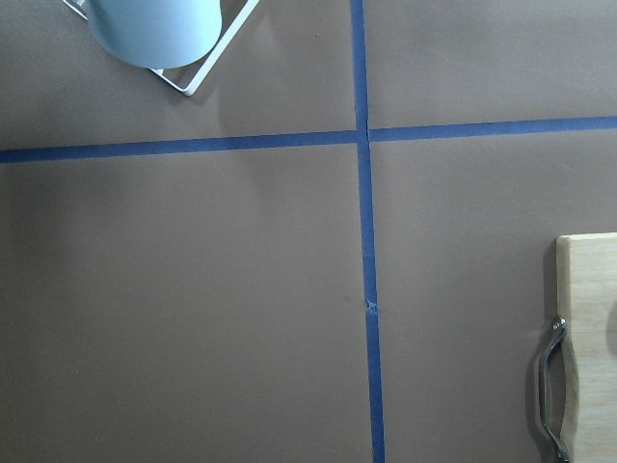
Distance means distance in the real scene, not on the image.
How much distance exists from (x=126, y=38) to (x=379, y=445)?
0.329 meters

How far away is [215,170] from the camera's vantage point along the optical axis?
344mm

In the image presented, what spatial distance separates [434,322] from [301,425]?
0.132m

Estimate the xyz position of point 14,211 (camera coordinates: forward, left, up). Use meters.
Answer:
(0.346, 0.227, 0.017)

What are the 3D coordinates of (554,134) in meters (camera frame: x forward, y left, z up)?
(0.341, -0.187, 0.076)

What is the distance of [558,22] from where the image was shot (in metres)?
0.338

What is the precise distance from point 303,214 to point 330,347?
10.6 cm

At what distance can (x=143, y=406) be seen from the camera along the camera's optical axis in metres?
0.352

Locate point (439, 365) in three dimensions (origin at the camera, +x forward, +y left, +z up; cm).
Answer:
(34.9, -10.1, -10.2)

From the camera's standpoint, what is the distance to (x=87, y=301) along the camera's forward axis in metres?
0.349

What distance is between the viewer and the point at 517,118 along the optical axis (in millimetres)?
341

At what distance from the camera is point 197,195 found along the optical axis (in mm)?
345

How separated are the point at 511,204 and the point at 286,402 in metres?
0.232

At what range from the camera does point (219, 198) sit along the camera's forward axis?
34.5 centimetres

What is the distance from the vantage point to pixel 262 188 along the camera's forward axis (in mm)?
344

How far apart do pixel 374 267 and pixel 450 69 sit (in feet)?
0.528

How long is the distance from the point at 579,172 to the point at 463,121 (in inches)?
3.85

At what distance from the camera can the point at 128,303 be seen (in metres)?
0.349
